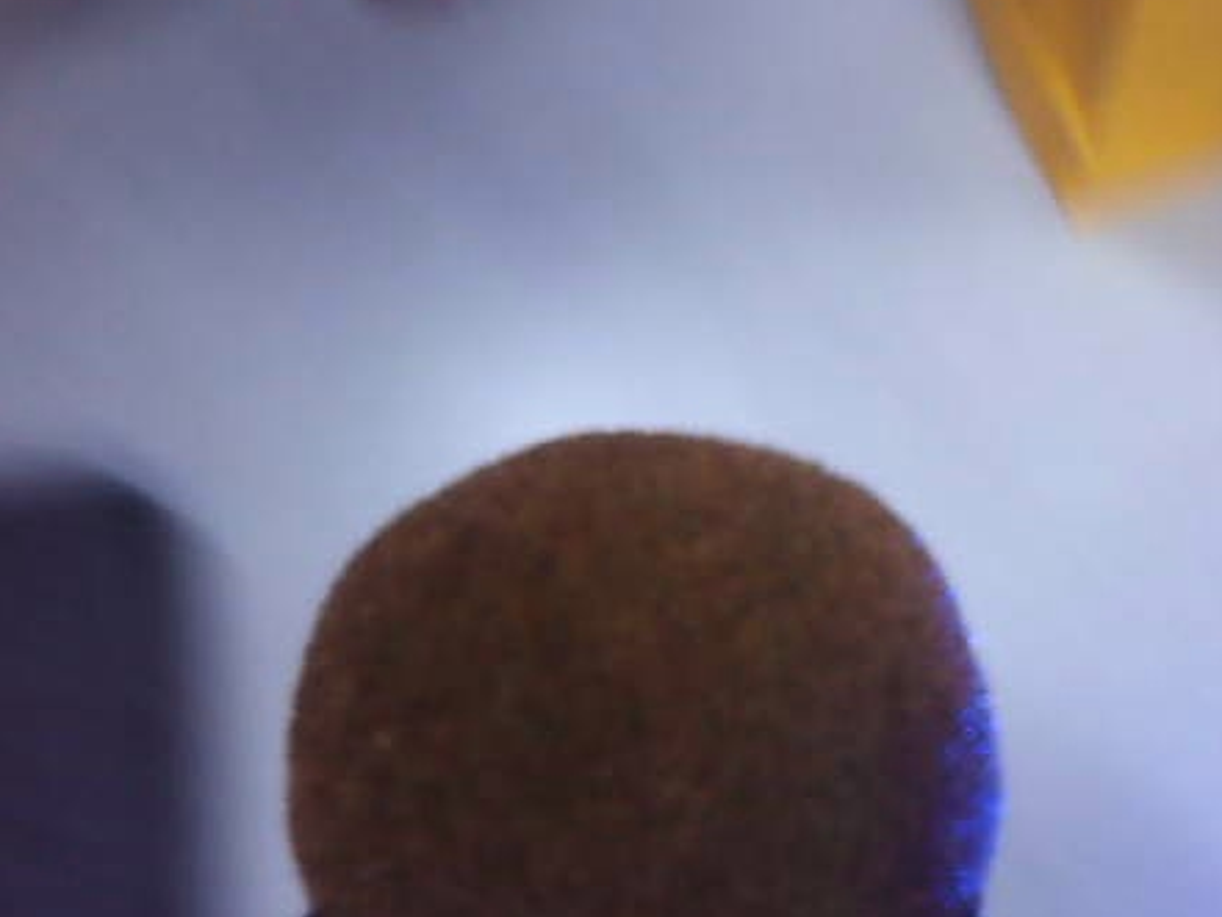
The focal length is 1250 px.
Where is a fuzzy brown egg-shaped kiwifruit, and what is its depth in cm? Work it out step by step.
Pixel: (644, 774)
Edge pixels: (292, 749), (990, 749)
Size in pixels = 990 - 292 = 698 px
True size ≈ 4.3 cm
Depth = focal length × true size / size in pixels = 1250 × 4.3 / 698 = 7.7 cm
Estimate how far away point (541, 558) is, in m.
0.078
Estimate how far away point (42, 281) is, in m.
0.343
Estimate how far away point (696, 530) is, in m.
0.078
